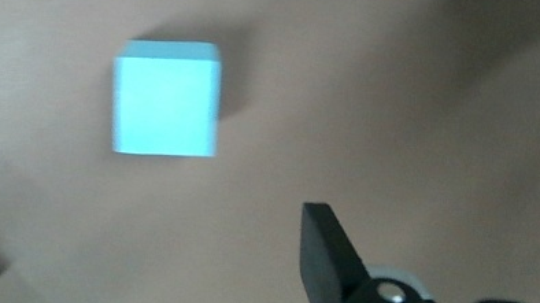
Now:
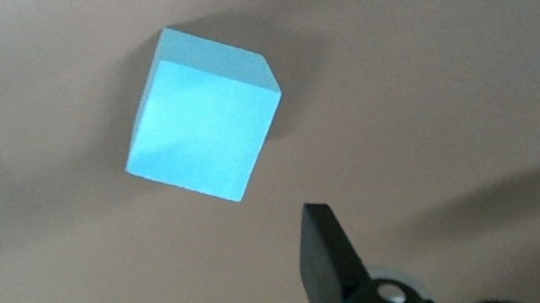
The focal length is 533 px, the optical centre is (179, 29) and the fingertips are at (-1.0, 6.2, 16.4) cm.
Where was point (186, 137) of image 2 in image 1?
[155, 112]
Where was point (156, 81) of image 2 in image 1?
[123, 76]
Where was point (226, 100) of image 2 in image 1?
[179, 76]
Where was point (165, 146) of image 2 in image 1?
[140, 123]
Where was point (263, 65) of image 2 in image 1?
[208, 47]
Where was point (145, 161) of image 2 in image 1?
[128, 138]
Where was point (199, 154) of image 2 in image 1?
[168, 122]
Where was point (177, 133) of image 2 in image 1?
[147, 111]
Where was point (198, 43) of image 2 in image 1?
[155, 45]
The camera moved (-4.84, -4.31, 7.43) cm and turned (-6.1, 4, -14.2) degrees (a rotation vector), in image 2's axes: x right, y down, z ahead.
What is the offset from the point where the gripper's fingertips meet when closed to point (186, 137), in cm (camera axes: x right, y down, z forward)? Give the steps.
In image 1: (155, 112)
Lens distortion: small
With the camera's turn undone = (155, 112) rotated by (6.1, -4, 14.2) degrees = (106, 43)
Disparity in y = 43 − 137 = -94 px
Pixels from centre = 43 − 29 = 14 px
Depth = (focal length × move down − pixels from centre × move ahead) / disparity = (533 × (-4.31) − 14 × 7.43) / (-94) = (-2297.23 − 104.02) / (-94) = -2401.25 / (-94) = 25.5 cm
Right of the camera = (x − centre x) × depth / focal length = (186 − 179) × 25.5 / 533 = 0.3 cm
Down from the camera = (y − centre y) × depth / focal length = (137 − 29) × 25.5 / 533 = 5.2 cm
Offset = (right, down, depth) − fingertips = (0.3, 5.2, 25.5) − (-1.0, 6.2, 16.4) = (1.3, -1.0, 9.1) cm
Between the fingers? no
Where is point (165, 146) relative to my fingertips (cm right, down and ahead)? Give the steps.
In image 1: (140, 123)
Lens distortion: small
With the camera's turn undone = (140, 123) rotated by (6.1, -4, 14.2) degrees = (88, 50)
Disparity in y = 50 − 146 = -96 px
Pixels from centre = 50 − 29 = 21 px
Depth = (focal length × move down − pixels from centre × move ahead) / disparity = (533 × (-4.31) − 21 × 7.43) / (-96) = (-2297.23 − 156.03) / (-96) = -2453.26 / (-96) = 25.6 cm
Right of the camera = (x − centre x) × depth / focal length = (165 − 179) × 25.6 / 533 = -0.7 cm
Down from the camera = (y − centre y) × depth / focal length = (146 − 29) × 25.6 / 533 = 5.6 cm
Offset = (right, down, depth) − fingertips = (-0.7, 5.6, 25.6) − (-1.0, 6.2, 16.4) = (0.3, -0.6, 9.2) cm
Between the fingers? no
